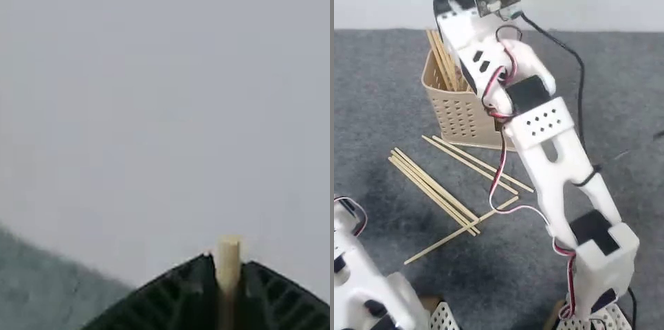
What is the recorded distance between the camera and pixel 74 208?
58.3cm

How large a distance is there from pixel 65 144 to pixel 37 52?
0.079m

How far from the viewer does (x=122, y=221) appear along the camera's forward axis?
0.551 meters

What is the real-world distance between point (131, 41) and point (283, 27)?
0.127 metres

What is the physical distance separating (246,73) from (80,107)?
0.164m

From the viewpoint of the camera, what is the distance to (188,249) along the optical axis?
51.7 cm

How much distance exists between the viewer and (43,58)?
53.3 centimetres

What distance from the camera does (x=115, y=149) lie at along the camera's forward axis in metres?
0.523

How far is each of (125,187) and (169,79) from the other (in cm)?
11.3

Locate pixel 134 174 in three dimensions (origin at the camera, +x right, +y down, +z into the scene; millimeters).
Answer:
(-24, 8, 521)

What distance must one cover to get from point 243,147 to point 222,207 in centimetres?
5.7

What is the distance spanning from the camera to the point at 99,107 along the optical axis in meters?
0.516

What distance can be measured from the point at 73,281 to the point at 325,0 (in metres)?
0.334

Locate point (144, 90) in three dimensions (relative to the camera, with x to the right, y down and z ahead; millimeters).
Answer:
(-15, -56, 480)

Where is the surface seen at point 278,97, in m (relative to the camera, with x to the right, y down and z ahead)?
(0.074, -0.044, 0.409)

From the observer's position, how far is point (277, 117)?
415 millimetres

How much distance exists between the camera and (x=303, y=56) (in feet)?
1.265

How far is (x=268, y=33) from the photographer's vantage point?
395 mm
